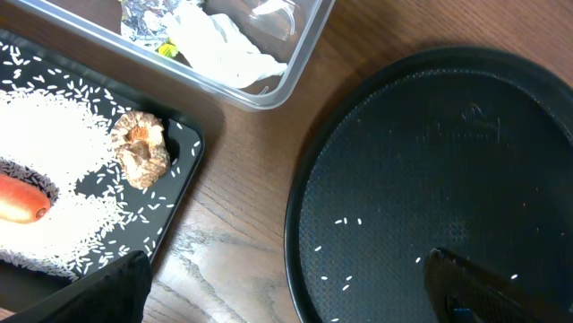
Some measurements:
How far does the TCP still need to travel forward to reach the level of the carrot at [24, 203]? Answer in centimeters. 11.9cm
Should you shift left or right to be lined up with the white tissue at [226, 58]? left
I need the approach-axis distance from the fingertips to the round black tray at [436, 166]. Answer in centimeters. 18.9cm
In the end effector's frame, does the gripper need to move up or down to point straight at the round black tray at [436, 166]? down
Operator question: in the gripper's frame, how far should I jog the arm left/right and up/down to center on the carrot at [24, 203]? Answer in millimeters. left by 209mm, down by 57mm
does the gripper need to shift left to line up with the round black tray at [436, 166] no
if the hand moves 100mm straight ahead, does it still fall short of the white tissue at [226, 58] yes
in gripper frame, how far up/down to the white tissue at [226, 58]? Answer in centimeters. up by 4.2cm
